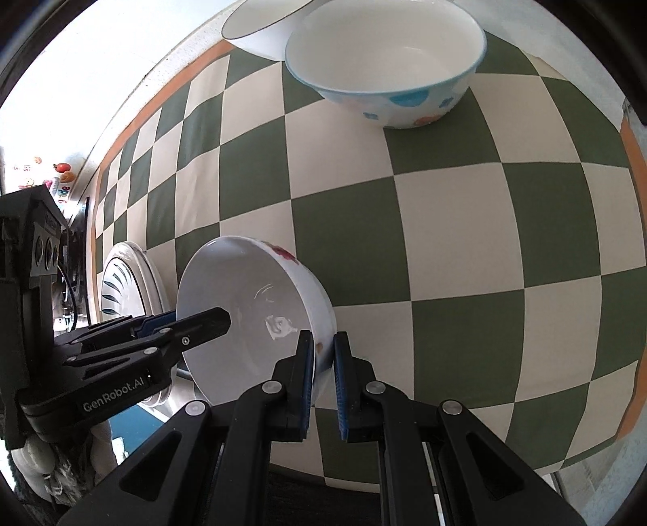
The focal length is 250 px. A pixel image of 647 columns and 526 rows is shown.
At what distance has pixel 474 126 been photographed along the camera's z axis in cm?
12.3

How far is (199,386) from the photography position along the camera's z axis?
0.469ft

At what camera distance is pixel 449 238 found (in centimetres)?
13.7

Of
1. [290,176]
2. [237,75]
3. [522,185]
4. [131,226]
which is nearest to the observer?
[522,185]

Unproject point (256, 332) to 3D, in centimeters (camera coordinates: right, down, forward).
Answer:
(-4.5, 4.0, 16.2)

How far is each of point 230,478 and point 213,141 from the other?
0.269 meters

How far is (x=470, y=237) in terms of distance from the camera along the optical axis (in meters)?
0.131

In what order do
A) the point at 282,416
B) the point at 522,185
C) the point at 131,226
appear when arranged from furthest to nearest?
the point at 131,226 → the point at 522,185 → the point at 282,416

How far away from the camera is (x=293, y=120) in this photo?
17.6 cm

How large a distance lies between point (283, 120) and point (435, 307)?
18.6 cm

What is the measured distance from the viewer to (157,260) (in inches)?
10.01

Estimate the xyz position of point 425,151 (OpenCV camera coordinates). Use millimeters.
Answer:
(68, -80, 139)

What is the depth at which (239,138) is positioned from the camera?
199 millimetres

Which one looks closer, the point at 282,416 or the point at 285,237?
the point at 282,416

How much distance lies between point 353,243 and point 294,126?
0.110m

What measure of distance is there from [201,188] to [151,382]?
0.650ft

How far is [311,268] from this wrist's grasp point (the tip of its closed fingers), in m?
0.061

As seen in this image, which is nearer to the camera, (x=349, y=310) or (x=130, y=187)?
(x=349, y=310)

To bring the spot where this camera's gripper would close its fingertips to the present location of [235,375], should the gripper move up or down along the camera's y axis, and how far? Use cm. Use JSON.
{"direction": "down", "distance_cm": 3.5}

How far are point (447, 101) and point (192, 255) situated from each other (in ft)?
0.807

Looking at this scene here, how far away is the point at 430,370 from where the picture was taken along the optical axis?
0.468ft

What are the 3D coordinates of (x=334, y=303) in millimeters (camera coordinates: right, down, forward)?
(9, 20, 168)

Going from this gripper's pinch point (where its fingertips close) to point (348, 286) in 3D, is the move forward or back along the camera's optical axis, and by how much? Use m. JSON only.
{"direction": "forward", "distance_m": 0.034}

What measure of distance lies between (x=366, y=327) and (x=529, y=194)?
142mm

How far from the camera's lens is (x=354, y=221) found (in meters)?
0.161

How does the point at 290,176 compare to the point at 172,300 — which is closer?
the point at 290,176

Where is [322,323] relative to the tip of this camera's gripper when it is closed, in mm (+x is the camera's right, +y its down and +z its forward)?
(-1, -15, -24)
